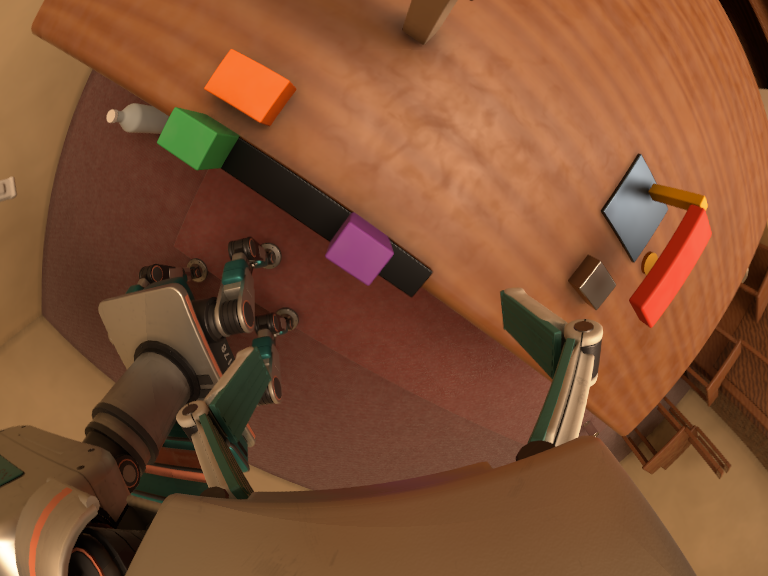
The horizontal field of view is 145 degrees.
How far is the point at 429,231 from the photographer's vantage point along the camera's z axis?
1.095 ft

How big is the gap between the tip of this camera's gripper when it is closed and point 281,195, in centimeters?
20.4

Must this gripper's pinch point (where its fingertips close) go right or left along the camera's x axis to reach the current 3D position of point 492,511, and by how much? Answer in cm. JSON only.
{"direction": "right", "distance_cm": 1.9}

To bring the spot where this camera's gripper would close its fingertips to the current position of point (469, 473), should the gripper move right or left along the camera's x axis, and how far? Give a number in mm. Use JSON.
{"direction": "right", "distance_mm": 19}

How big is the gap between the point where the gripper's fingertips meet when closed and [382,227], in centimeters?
18.5

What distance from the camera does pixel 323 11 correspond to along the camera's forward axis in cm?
22.6

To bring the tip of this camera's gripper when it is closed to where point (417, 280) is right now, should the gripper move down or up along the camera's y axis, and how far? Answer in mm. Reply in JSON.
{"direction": "up", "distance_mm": 37}

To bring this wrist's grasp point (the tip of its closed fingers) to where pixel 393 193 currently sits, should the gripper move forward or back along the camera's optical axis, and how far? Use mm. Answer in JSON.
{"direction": "forward", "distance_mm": 145}

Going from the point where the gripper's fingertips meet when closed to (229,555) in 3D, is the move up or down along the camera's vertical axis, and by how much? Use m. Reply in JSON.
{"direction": "down", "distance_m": 0.017}

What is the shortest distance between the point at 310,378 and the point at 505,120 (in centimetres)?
125.3

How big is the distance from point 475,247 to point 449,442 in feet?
5.018

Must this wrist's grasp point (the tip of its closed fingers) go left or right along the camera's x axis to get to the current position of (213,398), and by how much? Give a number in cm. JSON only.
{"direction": "left", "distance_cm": 7.8}

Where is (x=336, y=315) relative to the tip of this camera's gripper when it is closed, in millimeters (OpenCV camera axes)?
(-181, 77, 991)

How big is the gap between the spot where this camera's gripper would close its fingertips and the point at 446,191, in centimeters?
21.1

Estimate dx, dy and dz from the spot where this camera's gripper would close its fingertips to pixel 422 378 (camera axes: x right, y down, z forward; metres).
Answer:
(0.175, 0.376, 1.144)

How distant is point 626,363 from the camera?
455 mm

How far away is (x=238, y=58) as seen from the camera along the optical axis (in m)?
0.213

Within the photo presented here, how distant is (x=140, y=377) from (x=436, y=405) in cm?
127.2

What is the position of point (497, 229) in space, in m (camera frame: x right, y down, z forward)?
(0.134, -0.069, 0.337)

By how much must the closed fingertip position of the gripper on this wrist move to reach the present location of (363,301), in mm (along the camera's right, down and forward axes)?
(-75, 22, 975)
